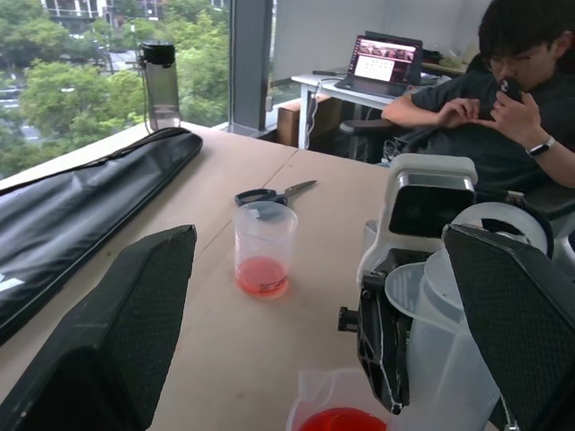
- distance between point (258, 367) and the person located at (502, 109) (inches): 32.4
- distance between point (292, 163) and point (278, 356) (inches): 18.0
- distance between point (164, 302) and point (141, 129) (inches): 30.7
- distance between point (526, 282) and point (23, 345) (inches): 15.4
